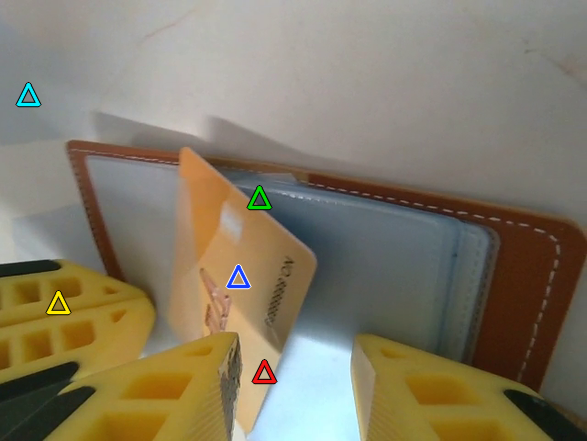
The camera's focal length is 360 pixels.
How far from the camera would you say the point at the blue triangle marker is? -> about 3.9 in
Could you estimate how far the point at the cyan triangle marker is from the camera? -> about 6.7 in
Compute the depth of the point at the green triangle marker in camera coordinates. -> about 3.6 in
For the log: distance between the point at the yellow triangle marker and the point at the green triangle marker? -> about 3.6 in
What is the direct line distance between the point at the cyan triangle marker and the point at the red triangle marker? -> about 6.7 in
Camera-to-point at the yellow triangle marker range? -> about 5.1 in
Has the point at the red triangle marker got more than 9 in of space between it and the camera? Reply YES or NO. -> NO
